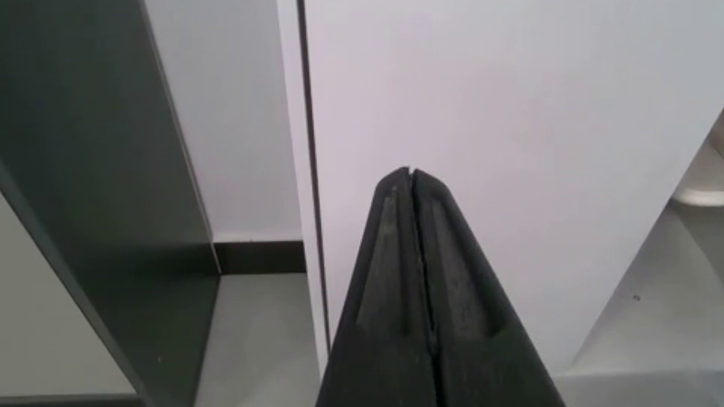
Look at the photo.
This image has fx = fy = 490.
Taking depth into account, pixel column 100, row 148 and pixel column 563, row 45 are 34 cm apart.
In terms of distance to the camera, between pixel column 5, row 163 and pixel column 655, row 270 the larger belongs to pixel column 655, row 270.
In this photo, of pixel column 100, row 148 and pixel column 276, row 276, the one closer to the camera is pixel column 100, row 148.
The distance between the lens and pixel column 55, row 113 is 33 cm.
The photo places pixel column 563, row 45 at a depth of 24 cm.
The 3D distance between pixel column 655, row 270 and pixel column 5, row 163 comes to 63 cm.
